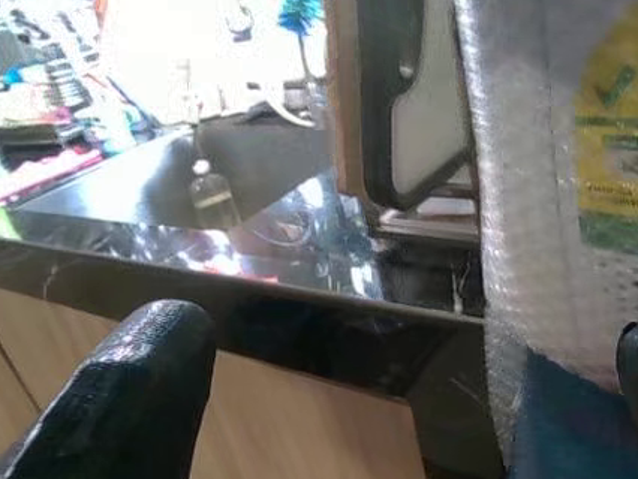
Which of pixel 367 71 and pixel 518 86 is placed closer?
pixel 518 86

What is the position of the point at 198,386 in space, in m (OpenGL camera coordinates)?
(-0.017, -0.021, -0.088)

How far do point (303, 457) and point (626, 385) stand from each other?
589mm

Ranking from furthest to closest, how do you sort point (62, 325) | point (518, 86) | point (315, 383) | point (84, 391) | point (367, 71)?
point (62, 325) > point (315, 383) > point (367, 71) > point (518, 86) > point (84, 391)

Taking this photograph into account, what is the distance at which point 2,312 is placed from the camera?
106.1 cm

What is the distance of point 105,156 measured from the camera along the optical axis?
4.175ft

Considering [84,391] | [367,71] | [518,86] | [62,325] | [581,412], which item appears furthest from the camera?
[62,325]

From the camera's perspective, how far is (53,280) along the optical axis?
34.56 inches

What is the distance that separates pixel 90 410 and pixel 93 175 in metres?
1.164

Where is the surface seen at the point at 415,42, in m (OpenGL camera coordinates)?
(0.060, 0.121, -0.377)

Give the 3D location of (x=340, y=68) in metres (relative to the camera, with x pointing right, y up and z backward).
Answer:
(0.014, 0.107, -0.387)

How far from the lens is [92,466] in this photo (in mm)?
62

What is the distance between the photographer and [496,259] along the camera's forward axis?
0.255 meters

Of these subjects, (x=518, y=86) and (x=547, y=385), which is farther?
(x=547, y=385)

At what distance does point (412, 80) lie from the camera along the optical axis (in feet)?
1.269

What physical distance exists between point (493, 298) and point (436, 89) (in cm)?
18.1

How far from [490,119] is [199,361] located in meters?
0.156

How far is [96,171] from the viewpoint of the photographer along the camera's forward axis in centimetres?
118.8

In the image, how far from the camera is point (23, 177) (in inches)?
48.57

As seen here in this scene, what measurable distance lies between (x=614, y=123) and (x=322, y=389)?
0.432 metres

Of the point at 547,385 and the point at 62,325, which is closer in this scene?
the point at 547,385

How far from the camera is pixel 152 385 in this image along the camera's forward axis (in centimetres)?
7.4

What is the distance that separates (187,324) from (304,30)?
33.88 inches
